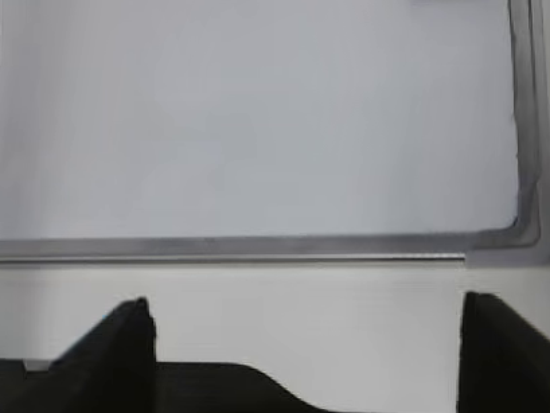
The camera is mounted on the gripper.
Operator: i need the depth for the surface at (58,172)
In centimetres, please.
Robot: 44.0 centimetres
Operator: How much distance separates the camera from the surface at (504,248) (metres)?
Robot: 0.331 metres
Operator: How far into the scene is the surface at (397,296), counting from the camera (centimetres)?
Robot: 35.7 centimetres
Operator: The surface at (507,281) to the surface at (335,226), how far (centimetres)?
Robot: 9.7 centimetres
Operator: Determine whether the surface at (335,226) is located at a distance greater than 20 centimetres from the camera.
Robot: yes
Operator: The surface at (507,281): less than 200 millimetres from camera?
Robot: no
